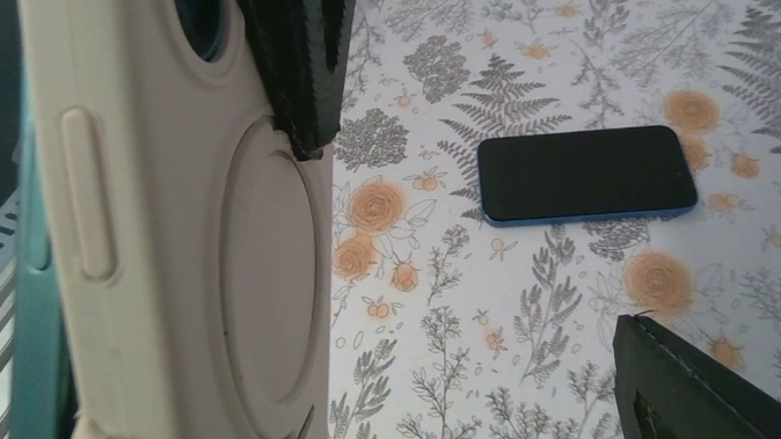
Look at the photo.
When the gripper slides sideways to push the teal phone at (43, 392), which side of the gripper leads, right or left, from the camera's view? Left
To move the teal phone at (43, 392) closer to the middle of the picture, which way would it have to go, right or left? Right
